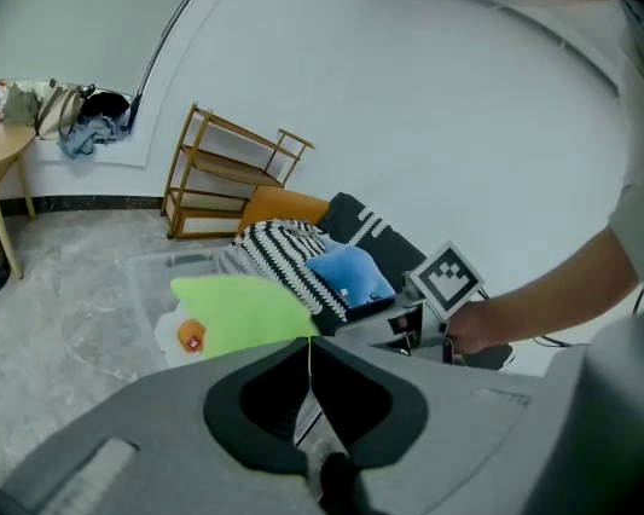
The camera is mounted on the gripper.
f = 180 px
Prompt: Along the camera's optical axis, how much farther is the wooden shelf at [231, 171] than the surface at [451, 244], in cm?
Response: 68.5 cm

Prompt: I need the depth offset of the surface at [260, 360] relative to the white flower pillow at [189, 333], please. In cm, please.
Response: -46.1 cm

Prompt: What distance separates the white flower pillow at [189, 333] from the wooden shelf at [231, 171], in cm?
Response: 82.7 cm

